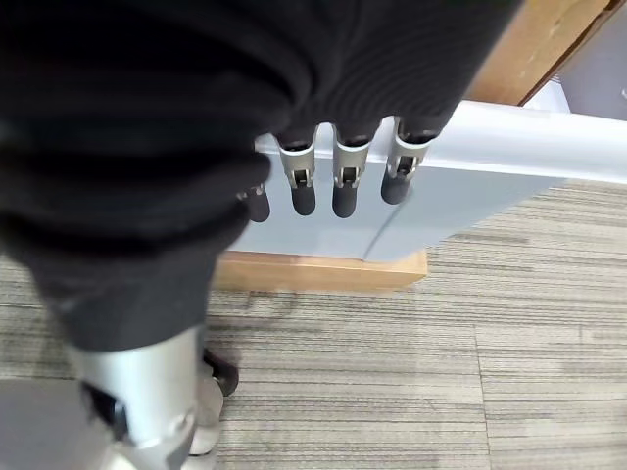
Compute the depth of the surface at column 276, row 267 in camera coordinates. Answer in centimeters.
Depth: 42 cm.
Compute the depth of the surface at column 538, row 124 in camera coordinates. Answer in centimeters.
Depth: 15 cm.
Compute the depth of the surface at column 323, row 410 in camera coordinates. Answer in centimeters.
Depth: 53 cm.
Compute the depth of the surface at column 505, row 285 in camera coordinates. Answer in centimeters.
Depth: 63 cm.
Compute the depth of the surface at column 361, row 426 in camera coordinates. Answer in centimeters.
Depth: 53 cm.
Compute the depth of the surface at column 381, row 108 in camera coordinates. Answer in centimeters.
Depth: 8 cm.
